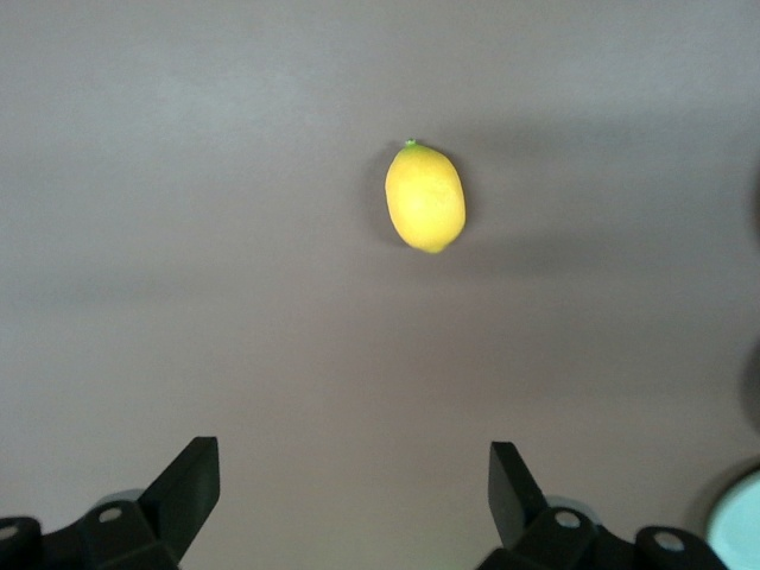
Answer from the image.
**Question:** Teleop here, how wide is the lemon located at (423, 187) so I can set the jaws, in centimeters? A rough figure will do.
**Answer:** 6 centimeters.

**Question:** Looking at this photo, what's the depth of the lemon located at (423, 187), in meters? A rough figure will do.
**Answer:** 0.36 meters.

